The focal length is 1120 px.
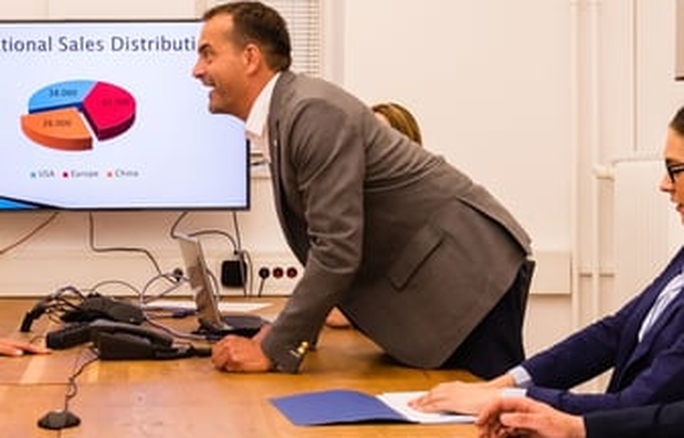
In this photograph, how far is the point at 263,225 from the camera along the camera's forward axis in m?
4.18

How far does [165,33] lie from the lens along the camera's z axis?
391cm

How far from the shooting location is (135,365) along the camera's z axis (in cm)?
234

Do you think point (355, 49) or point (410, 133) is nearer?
point (410, 133)

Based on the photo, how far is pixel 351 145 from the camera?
7.54 feet

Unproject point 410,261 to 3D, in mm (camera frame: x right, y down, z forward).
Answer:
(142, 90, 2413)

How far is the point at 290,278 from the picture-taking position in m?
4.14

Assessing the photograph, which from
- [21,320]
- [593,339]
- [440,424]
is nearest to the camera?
[440,424]

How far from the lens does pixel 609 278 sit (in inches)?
169

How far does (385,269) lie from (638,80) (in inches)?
84.6

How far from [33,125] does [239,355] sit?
198 centimetres

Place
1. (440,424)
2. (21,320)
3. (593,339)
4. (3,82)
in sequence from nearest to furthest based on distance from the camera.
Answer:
(440,424)
(593,339)
(21,320)
(3,82)

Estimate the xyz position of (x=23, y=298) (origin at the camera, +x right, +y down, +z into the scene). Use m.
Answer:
(-1.12, 0.28, 3.90)

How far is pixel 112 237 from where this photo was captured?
410 centimetres

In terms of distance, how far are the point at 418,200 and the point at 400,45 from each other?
1.83 meters

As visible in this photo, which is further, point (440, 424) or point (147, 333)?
point (147, 333)

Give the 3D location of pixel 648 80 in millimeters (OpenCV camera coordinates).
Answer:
(1104, -504, 4157)

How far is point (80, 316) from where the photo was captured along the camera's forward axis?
2.78m

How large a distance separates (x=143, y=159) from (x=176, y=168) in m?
0.12

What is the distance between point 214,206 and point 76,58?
2.36 feet

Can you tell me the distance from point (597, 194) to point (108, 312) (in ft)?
7.06

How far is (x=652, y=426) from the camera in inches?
60.3
